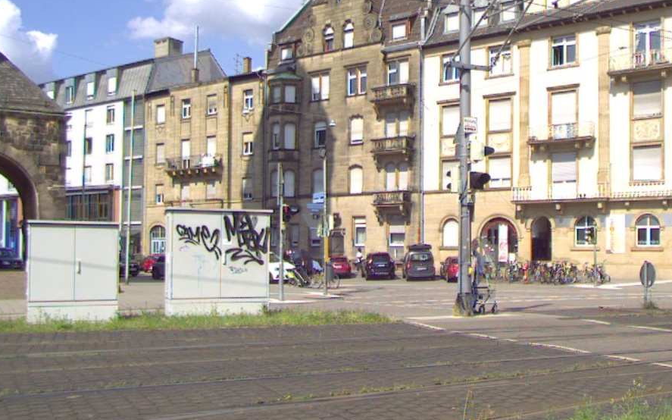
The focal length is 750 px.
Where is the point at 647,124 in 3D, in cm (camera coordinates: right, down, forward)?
(1800, -473, 4265)

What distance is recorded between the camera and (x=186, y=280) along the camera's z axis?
1458 centimetres

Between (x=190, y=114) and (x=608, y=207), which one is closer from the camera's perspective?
(x=608, y=207)

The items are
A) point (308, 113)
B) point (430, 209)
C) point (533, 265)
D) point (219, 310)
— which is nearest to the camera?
point (219, 310)

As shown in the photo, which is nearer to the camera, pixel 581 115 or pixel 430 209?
pixel 581 115

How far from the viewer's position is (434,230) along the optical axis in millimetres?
50888

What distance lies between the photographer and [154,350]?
32.4ft

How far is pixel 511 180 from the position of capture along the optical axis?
46.9 m

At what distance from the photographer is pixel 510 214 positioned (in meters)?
47.5

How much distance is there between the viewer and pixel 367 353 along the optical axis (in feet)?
31.6

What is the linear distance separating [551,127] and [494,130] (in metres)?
3.88

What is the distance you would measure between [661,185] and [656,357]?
35.4m

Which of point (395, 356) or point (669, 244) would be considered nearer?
point (395, 356)

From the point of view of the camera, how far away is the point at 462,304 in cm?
1605

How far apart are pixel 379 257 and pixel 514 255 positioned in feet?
27.2

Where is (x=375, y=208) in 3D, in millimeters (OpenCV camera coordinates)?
(2830, -147, 53258)

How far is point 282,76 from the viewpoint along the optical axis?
59006 millimetres

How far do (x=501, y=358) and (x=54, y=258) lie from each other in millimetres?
8490

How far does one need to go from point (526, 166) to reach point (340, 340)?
38.3 m

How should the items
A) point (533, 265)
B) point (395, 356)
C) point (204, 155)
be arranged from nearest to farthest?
point (395, 356), point (533, 265), point (204, 155)

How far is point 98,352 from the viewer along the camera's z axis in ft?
31.9

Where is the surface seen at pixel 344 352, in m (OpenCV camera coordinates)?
(0.12, 1.79, 9.68)

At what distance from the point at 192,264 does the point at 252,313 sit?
1.50 metres
